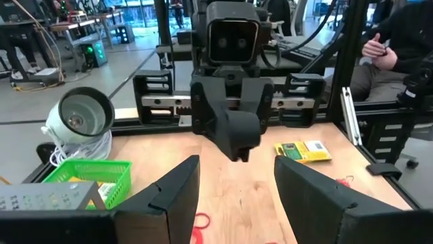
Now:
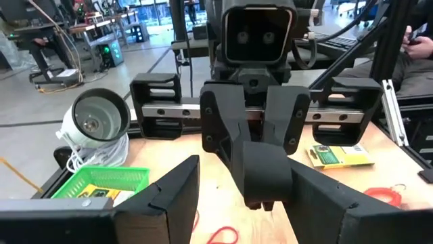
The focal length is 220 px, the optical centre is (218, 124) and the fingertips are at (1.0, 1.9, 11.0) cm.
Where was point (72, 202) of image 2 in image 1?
[59, 186]
